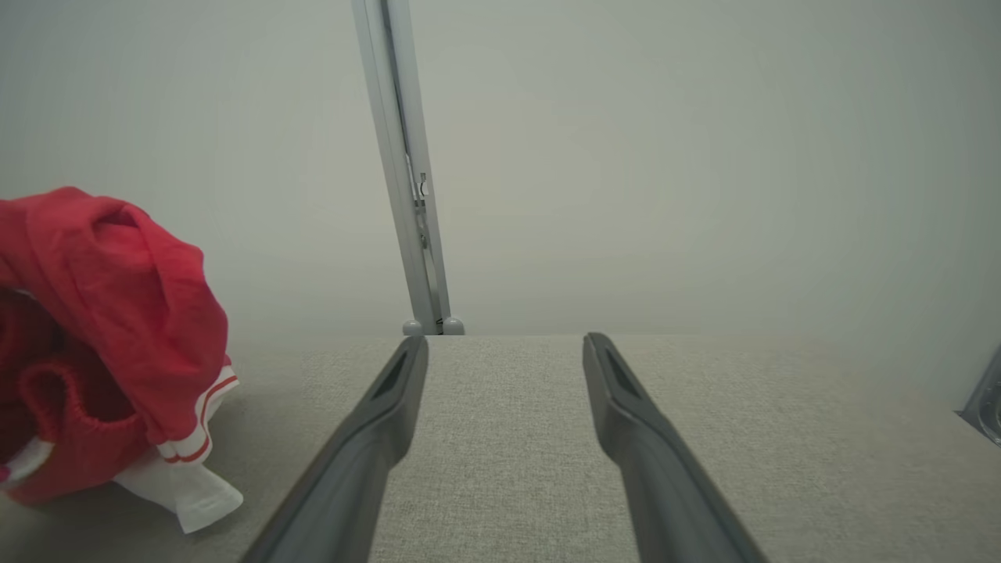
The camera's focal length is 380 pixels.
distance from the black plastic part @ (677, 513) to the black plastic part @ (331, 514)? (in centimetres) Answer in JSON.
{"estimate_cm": 5.3}
